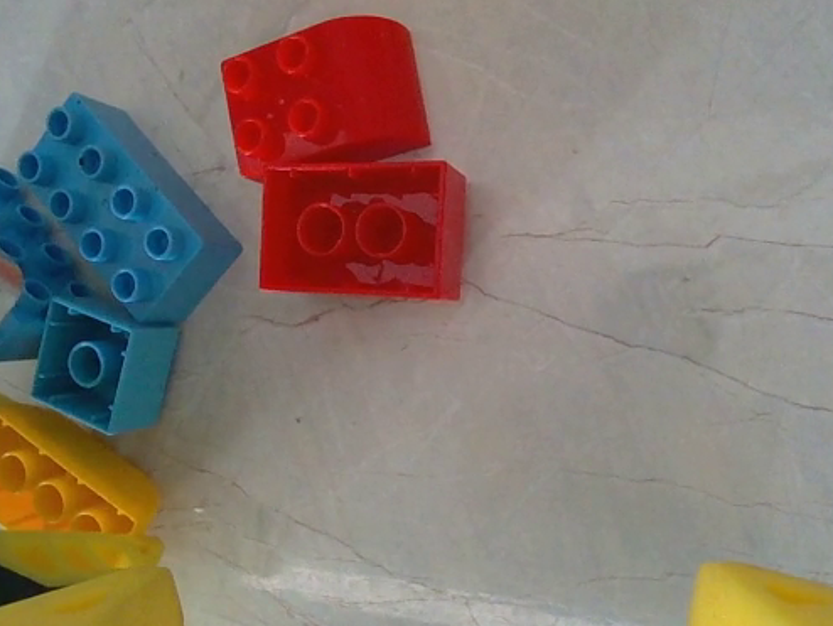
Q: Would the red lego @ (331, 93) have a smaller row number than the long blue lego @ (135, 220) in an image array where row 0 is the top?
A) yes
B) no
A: A
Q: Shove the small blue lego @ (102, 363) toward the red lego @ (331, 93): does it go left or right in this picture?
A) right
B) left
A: A
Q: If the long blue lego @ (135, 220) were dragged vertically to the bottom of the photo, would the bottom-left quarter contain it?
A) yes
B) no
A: A
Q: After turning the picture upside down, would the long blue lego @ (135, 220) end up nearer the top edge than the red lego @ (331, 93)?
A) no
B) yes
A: B
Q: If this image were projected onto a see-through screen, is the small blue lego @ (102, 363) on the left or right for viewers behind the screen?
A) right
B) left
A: A
